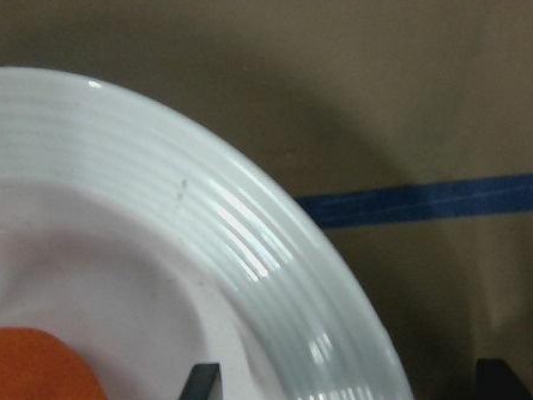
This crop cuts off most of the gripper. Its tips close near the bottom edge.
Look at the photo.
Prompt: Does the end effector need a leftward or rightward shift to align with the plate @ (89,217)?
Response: Left.

